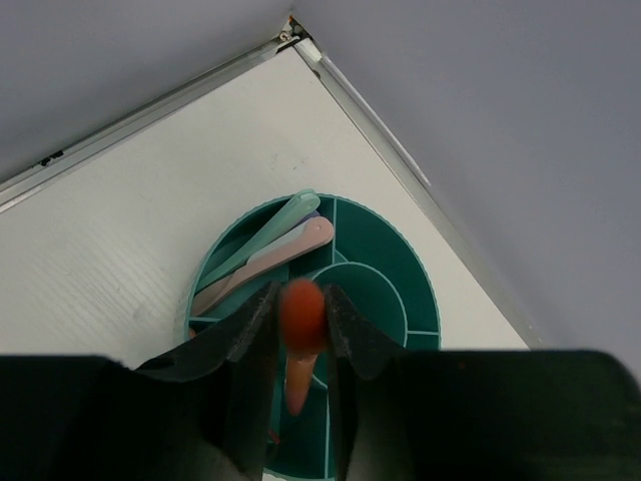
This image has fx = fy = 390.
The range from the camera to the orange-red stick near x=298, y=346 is 12.4 cm.
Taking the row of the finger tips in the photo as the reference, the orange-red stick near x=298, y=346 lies below it.
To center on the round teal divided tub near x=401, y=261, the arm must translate right.
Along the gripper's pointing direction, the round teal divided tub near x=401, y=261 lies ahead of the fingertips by 6.8 cm.
